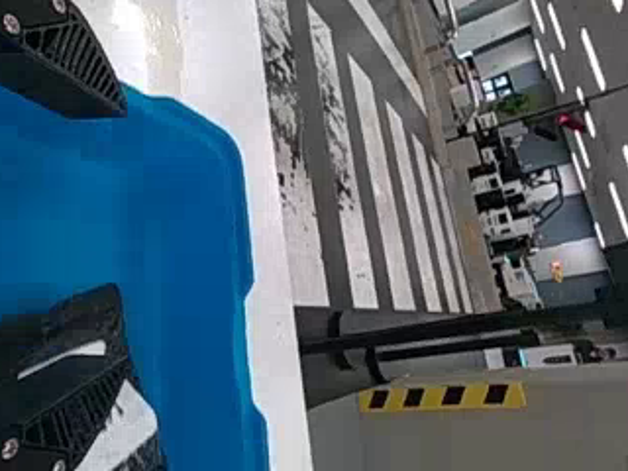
When you look at this photo, can you tell me which of the two, the spot at [458, 209] or the spot at [293, 260], is positioned farther away from the camera that took it? Tell me briefly. The spot at [458, 209] is deeper.
How much more distant from the viewpoint is the spot at [285, 87] than the spot at [242, 450]? In m, please. Tell me briefly. I'd say 2.18 m.
Compute the norm of the vector from the spot at [234, 342] to the spot at [293, 260]. In m, please. Tell me briefly. Estimated: 1.77 m.
Along the viewing direction, how far away is the spot at [348, 318]? In m, please. Tell me briefly. 2.39 m or so.
Could you check which is nearer to the camera, the spot at [297, 106] or the spot at [234, 342]? Tell me briefly. The nearer one is the spot at [234, 342].
how far the spot at [297, 106] from the spot at [348, 318]
In m, please. Tell me briefly. Just about 1.27 m.
Roughly how far is the spot at [458, 209] from the spot at [285, 87] in the actual scene? In m, please. Tell me briefly. The distance is about 5.22 m.
